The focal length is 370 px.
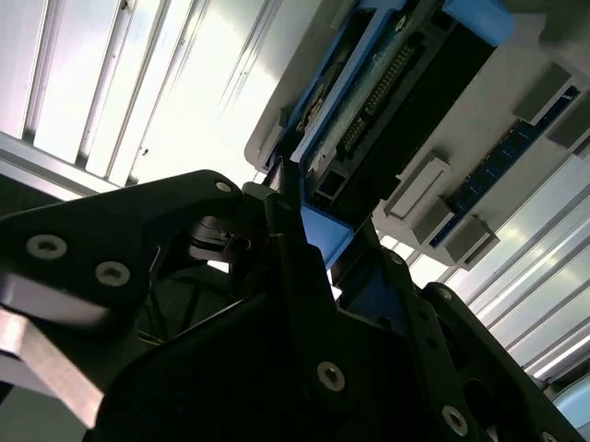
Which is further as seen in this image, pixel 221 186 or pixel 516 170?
pixel 516 170

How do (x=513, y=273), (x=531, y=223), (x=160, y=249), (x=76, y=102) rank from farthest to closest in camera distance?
1. (x=513, y=273)
2. (x=531, y=223)
3. (x=76, y=102)
4. (x=160, y=249)

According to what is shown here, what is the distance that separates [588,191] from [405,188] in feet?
0.50

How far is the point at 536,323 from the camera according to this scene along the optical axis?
0.36 meters

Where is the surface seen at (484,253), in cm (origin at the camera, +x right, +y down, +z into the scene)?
(15.0, 2.7, 28.5)

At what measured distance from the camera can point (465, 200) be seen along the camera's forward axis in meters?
0.27

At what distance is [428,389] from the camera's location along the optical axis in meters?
0.07

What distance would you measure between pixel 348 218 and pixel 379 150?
2.5cm

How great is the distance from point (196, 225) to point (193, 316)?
1.41m

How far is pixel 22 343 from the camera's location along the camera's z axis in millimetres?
61

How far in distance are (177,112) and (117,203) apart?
0.20 m

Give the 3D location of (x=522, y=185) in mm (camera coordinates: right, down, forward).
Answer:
(177, -26, 281)

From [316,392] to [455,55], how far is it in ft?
0.29

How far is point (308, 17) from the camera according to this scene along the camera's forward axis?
23.0 centimetres

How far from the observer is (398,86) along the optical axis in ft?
0.33

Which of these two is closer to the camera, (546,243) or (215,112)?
(215,112)

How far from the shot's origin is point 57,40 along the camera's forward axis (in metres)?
0.24

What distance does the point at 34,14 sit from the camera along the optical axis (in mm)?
231

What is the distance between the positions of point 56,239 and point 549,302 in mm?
411

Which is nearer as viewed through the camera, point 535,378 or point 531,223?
point 531,223

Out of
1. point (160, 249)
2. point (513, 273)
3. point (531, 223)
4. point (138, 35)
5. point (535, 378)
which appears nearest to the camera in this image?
point (160, 249)

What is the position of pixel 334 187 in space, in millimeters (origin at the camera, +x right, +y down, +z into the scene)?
(13, -10, 116)

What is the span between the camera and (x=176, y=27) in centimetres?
23.4
